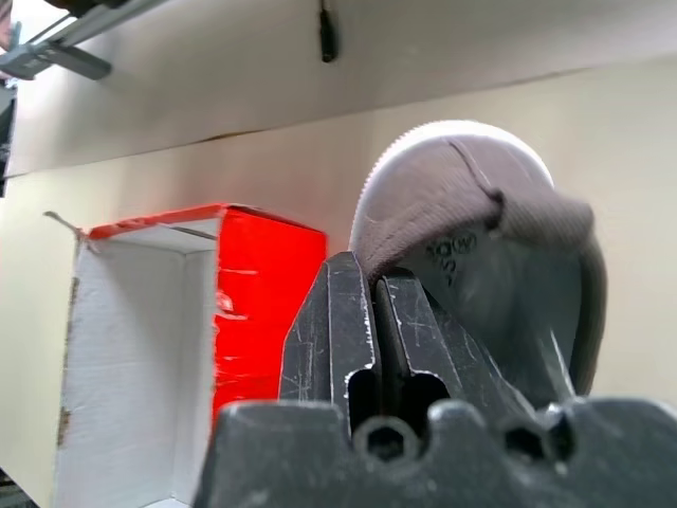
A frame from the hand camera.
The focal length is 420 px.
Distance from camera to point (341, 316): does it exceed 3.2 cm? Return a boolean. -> true
